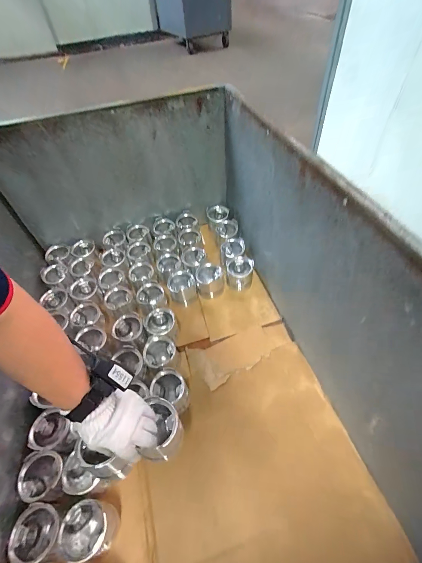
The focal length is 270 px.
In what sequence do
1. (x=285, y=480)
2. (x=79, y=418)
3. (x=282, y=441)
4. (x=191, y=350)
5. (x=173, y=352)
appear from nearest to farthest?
(x=79, y=418) < (x=285, y=480) < (x=282, y=441) < (x=173, y=352) < (x=191, y=350)

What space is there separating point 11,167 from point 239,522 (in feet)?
3.436

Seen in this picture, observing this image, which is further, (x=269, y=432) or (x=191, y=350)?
(x=191, y=350)

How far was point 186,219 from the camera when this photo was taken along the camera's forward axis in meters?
1.031

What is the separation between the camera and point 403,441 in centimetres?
52.1

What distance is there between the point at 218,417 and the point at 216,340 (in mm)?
214

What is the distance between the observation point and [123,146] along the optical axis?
0.854 meters

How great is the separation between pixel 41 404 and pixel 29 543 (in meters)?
0.241

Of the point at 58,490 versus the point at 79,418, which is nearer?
the point at 79,418

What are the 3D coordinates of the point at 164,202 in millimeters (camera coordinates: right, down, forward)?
(-173, -292, 1010)

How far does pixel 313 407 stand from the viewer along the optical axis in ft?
2.141

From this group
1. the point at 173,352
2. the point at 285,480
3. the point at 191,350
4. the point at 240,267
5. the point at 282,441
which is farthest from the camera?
the point at 240,267

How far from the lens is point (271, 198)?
0.761 metres

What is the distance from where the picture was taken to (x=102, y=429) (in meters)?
0.401

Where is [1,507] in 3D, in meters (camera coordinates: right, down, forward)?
(-0.387, 0.417, 0.503)

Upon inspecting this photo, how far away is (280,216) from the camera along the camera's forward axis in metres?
0.731

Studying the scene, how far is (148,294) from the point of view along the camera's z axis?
2.746 ft

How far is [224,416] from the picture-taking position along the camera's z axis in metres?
0.640

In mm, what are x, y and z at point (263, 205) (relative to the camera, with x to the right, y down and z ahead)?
(159, -231, 828)

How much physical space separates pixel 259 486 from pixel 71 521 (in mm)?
358

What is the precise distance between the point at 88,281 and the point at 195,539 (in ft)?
2.311

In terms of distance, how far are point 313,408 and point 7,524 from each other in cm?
65.5

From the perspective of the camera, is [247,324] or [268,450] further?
[247,324]
